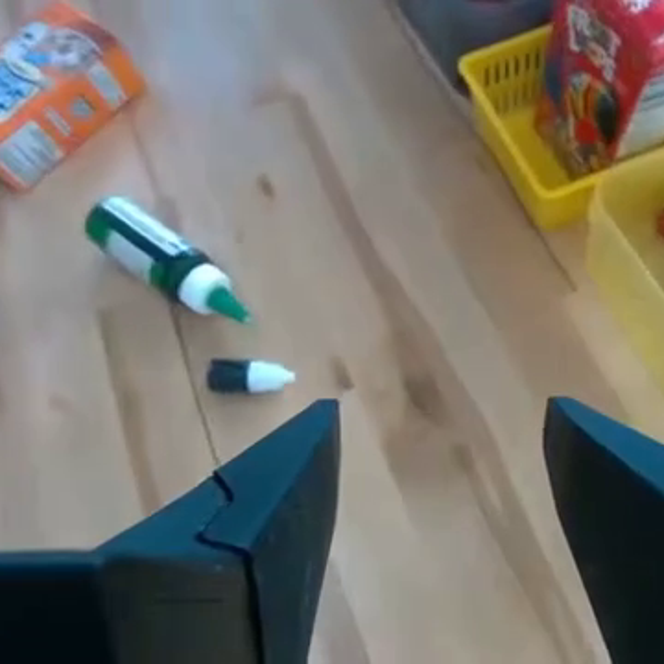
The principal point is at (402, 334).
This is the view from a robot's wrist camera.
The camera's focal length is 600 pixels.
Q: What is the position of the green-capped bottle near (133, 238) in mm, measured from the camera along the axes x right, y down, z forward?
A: (-154, -52, 349)
